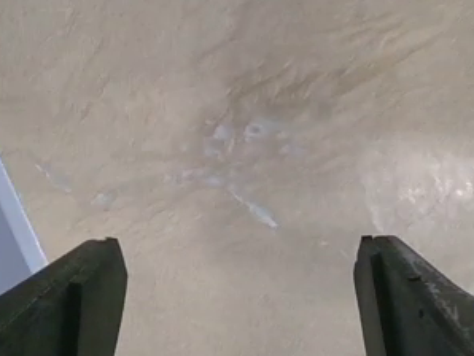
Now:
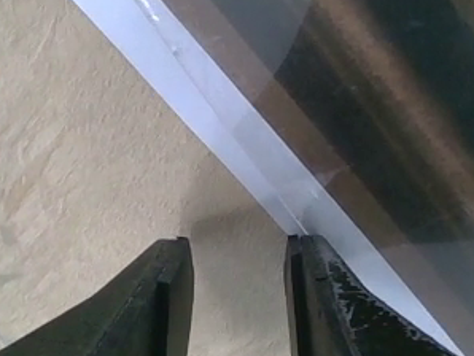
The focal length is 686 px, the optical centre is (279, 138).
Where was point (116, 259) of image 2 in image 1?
[417, 161]
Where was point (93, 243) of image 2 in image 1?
[404, 141]
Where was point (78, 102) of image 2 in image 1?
[468, 15]
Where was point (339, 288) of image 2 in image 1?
on the gripper
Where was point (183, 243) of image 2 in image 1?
on the gripper
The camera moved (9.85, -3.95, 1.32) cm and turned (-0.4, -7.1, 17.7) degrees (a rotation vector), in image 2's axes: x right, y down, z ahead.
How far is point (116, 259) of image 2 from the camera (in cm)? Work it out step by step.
In image 1: (417, 161)
Lens distortion: small
Without the rotation = (417, 161) rotated by (0.4, 7.1, -17.7) degrees = (507, 99)
Disparity in x = 507 - 116 = 391 px
Pixels from centre = 507 - 279 = 228 px
Depth = (focal length * move right - pixels from centre * move ahead) / disparity = (686 * 9.85 - 228 * 1.32) / 391 = (6757.1 - 300.96) / 391 = 6456.14 / 391 = 16.5 cm
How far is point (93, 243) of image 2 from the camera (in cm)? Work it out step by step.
In image 1: (404, 141)
Lens distortion: small
Without the rotation = (404, 141) rotated by (0.4, 7.1, -17.7) degrees = (487, 84)
Disparity in x = 487 - 93 = 394 px
Pixels from centre = 487 - 279 = 208 px
Depth = (focal length * move right - pixels from centre * move ahead) / disparity = (686 * 9.85 - 208 * 1.32) / 394 = (6757.1 - 274.56) / 394 = 6482.54 / 394 = 16.5 cm
